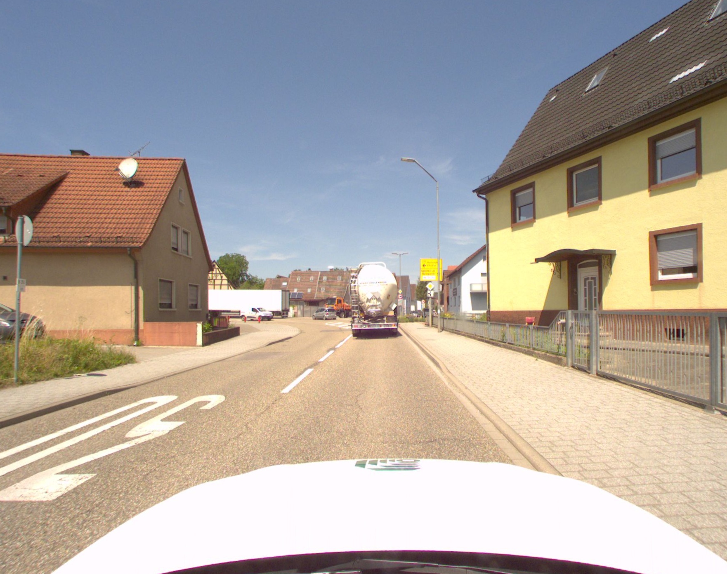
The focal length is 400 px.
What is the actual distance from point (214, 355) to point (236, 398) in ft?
25.2

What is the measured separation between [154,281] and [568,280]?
55.6 feet

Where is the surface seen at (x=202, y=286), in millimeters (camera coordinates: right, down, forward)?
(-9314, 32, 23746)

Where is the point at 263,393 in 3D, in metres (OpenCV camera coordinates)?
(-1.85, 1.97, 7.45)

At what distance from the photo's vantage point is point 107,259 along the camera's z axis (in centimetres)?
1671

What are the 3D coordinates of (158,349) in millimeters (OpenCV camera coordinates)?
(-7858, 2420, 15676)

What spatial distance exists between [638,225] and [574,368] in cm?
652

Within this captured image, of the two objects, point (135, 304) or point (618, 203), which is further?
point (135, 304)

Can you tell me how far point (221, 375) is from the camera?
9.95 m

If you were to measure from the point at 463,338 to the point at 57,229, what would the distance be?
1730cm

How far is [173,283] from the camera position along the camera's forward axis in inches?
783

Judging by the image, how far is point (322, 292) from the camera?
7193 cm

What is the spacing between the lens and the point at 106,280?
16658mm

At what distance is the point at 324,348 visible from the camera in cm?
1621

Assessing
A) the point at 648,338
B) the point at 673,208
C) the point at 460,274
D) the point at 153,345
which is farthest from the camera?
the point at 460,274

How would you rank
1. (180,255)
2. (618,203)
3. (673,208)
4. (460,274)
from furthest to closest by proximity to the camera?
(460,274)
(180,255)
(618,203)
(673,208)

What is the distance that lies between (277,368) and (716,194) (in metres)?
12.5

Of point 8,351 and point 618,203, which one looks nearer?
point 8,351

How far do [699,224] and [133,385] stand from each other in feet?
47.7

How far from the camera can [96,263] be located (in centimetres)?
1667

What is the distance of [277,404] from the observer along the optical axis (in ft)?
21.8

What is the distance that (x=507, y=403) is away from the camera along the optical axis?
19.2 ft

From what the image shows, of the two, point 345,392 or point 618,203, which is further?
point 618,203
